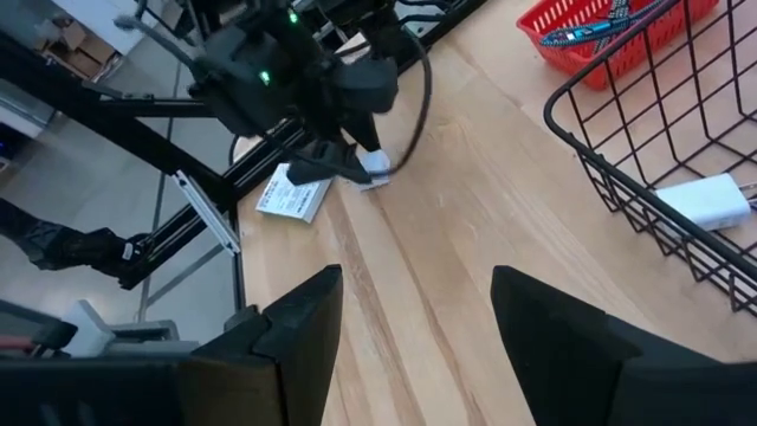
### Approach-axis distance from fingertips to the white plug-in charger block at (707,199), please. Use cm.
15.3 centimetres.

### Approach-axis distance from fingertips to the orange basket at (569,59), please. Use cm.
30.6 centimetres.

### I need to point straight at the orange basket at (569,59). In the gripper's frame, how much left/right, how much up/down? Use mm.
Right 173 millimetres and up 68 millimetres.

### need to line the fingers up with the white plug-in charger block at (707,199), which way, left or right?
Right.

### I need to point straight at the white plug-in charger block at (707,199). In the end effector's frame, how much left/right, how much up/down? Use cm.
Right 21.3 centimetres and down 2.5 centimetres.

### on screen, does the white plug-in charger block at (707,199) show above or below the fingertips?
Above.

